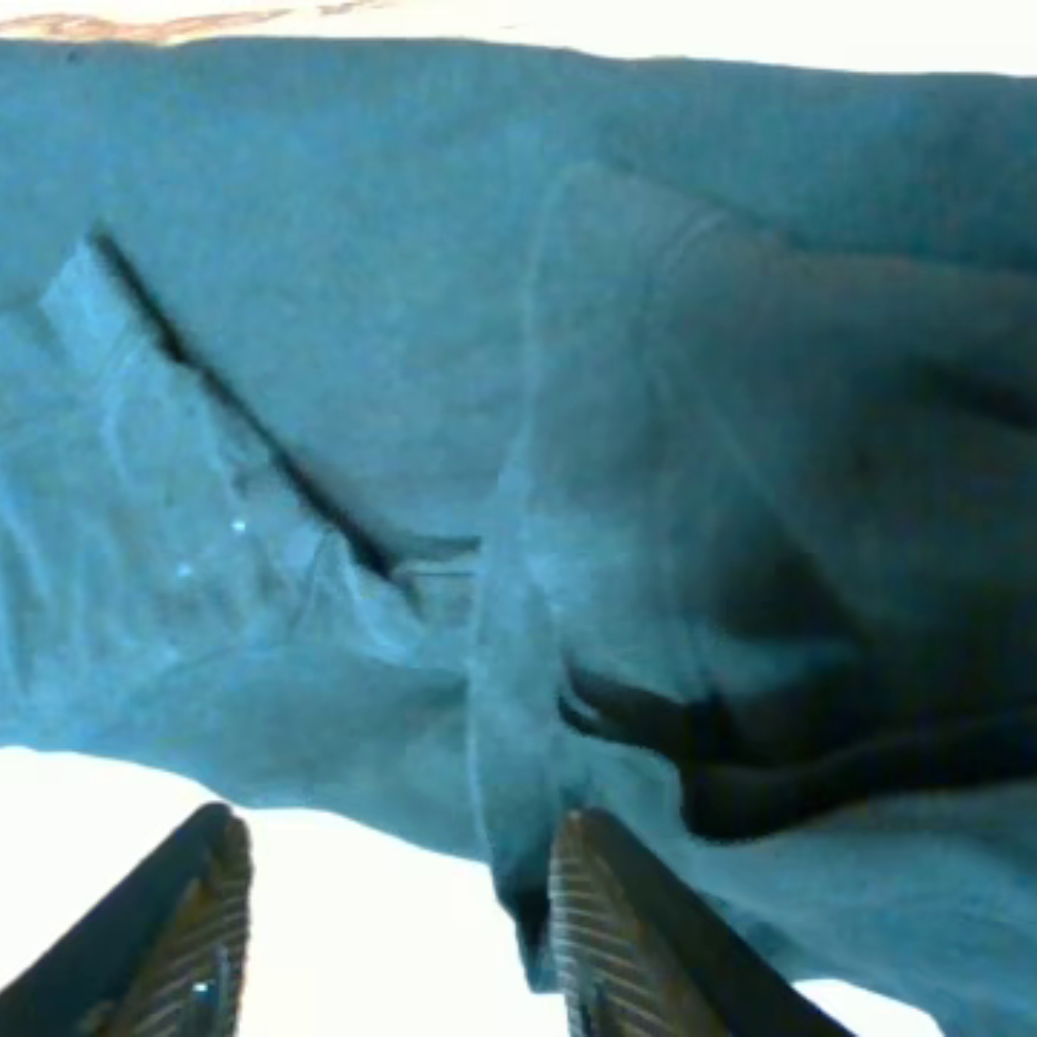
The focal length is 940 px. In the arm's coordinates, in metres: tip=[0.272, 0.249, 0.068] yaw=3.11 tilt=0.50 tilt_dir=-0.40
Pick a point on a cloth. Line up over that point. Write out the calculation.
Cloth: pixel (479, 436)
Spot straight below the gripper: (569, 656)
Offset right in the image ~ -0.019 m
Offset up in the image ~ 0.032 m
Image right, in the arm's axes = (cos(yaw), sin(yaw)) = (cos(3.11), sin(3.11)) = (-1.000, 0.032)
Image up, in the arm's axes = (-sin(yaw), cos(yaw)) = (-0.032, -1.000)
Move = offset right * image right + offset up * image up = -0.019 * (-1.000, 0.032) + 0.032 * (-0.032, -1.000) = (0.018, -0.033) m
Goal = tip + move = (0.272, 0.249) + (0.018, -0.033) = (0.290, 0.216) m
Length of the move = sqrt(0.018**2 + (-0.033)**2) = 0.038 m
Lined up before moving (within 0.02 m)? 0.038 >= 0.02, so no
